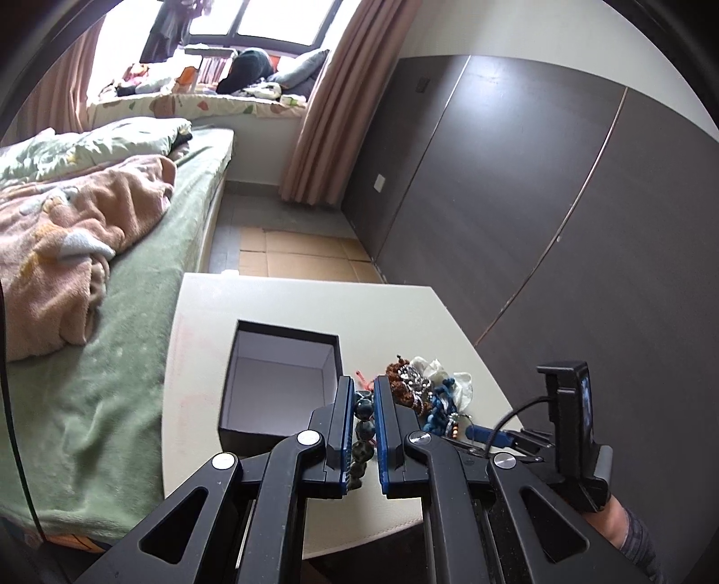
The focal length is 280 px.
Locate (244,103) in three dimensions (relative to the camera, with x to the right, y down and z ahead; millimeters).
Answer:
(-693, -1239, 1179)

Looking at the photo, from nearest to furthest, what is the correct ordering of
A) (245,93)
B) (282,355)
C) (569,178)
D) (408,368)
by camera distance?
(282,355)
(408,368)
(569,178)
(245,93)

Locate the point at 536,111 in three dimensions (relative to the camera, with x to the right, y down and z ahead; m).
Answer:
(0.550, -0.632, 0.561)

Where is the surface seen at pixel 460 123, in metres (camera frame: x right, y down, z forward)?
(0.394, -0.755, 0.864)

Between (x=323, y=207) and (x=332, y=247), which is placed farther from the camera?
(x=323, y=207)

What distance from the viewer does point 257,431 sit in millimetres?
230

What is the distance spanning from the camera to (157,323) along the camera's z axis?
0.270 m

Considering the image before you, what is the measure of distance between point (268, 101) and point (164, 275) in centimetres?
157.4

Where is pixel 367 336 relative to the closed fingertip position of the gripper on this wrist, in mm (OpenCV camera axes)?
(8, -1, 252)

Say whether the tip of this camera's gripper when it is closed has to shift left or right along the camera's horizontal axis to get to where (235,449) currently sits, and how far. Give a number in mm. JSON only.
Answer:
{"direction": "left", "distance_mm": 105}

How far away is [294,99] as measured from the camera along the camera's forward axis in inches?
50.86

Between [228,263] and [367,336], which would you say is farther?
[228,263]

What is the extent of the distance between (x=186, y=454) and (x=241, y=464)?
0.602 feet

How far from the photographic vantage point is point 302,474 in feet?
0.216

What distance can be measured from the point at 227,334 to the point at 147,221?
299 millimetres

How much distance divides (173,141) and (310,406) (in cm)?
92.9

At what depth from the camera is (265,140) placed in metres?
1.406

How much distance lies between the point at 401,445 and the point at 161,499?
0.742ft

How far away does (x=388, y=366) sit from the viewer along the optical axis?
339 millimetres

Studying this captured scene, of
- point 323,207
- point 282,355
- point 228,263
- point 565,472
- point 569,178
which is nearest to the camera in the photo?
point 565,472

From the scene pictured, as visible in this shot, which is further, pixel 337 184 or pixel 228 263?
pixel 337 184

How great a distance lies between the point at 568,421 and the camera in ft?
0.476

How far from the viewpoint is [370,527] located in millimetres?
192

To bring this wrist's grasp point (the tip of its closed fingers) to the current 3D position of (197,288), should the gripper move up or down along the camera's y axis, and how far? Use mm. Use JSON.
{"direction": "up", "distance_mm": 68}

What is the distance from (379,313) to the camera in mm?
430

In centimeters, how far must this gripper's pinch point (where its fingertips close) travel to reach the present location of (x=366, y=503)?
16.3

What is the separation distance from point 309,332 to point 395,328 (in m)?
0.176
